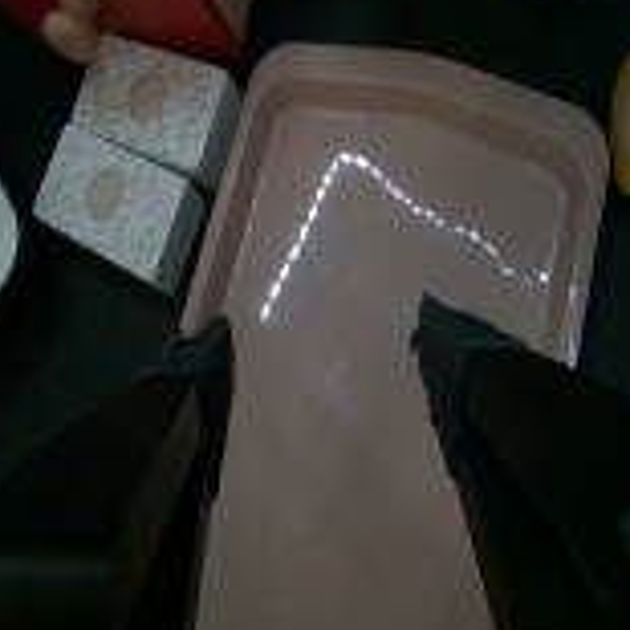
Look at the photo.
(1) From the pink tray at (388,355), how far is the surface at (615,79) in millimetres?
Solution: 121 millimetres
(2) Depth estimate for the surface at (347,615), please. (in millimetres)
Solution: 246 millimetres
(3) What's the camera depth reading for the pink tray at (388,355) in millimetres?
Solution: 258 millimetres
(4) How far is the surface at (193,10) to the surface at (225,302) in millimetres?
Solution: 95 millimetres
